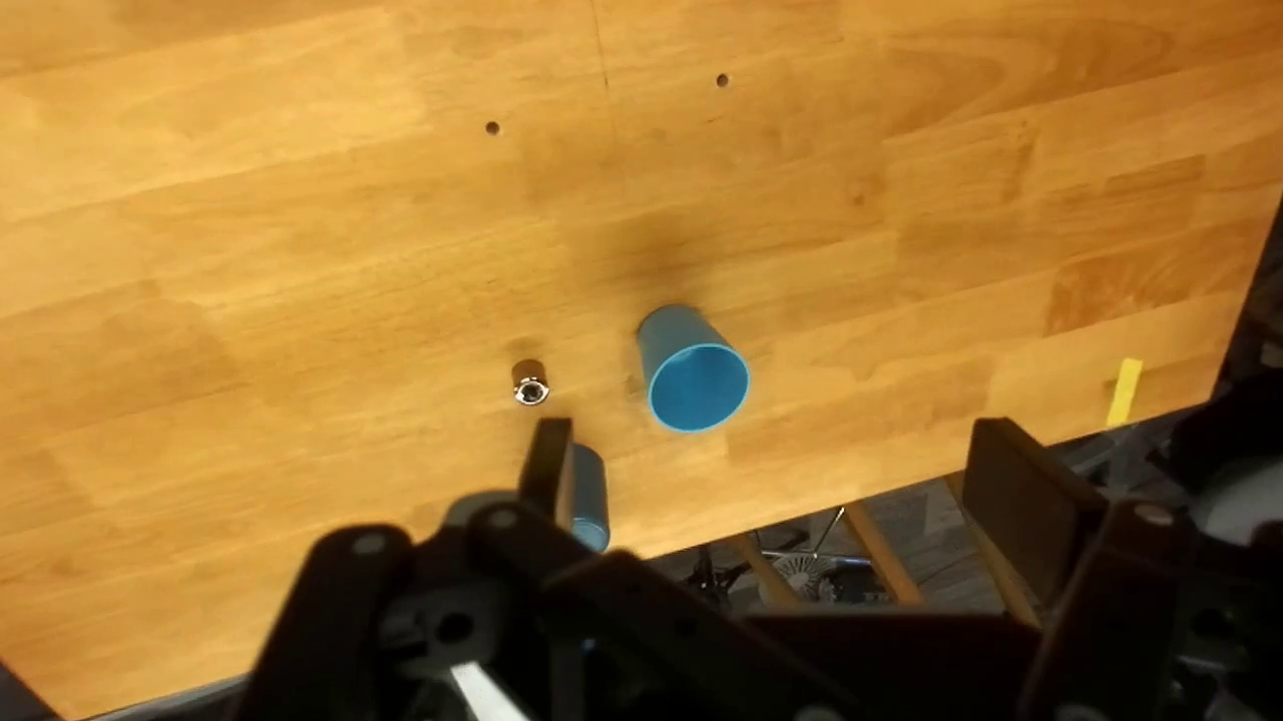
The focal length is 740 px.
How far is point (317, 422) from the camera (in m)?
0.572
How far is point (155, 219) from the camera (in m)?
0.472
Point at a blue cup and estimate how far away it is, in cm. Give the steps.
Pixel: (702, 372)
Edges: (640, 327), (728, 418)
Apparent size = √((728 - 640)² + (418 - 327)²) = 127 px
Physical size ≈ 9.8 cm
Distance from the camera = focal length · physical size / apparent size = 740 · 9.8 / 127 = 57.1 cm
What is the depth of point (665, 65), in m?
0.489
